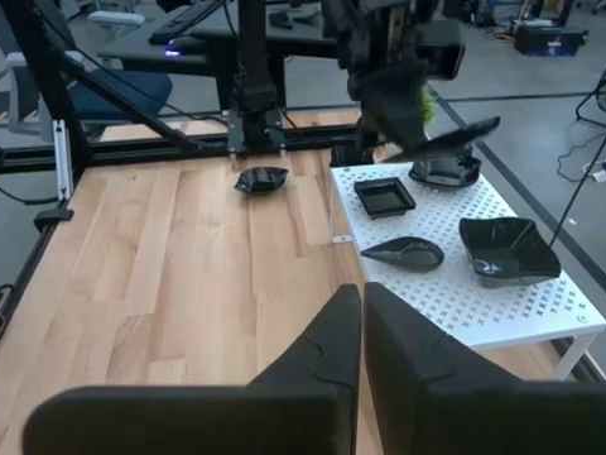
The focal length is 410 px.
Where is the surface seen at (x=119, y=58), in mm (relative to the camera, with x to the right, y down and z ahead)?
(-525, -484, 1194)

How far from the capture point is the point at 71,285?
2.045 feet

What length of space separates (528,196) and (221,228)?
2068 mm

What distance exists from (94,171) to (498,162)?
7.690ft

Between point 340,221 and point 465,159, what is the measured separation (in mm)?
242

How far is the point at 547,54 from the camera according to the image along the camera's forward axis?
3916 mm

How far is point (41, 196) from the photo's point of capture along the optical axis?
835 millimetres

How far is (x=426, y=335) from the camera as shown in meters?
0.073

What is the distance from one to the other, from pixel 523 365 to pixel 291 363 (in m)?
0.537

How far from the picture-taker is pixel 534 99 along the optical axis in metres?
3.174

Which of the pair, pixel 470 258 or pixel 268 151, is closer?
pixel 470 258

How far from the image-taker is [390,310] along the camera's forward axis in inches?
3.35

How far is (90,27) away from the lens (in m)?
3.502

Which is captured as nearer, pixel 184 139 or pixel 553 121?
pixel 184 139

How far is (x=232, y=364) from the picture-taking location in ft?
1.700

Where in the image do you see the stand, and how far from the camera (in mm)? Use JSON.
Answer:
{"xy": [443, 300], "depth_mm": 411}

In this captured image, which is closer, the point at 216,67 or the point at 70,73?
the point at 70,73

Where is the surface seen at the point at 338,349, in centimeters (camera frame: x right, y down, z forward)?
(0.6, 2.0, 6.7)
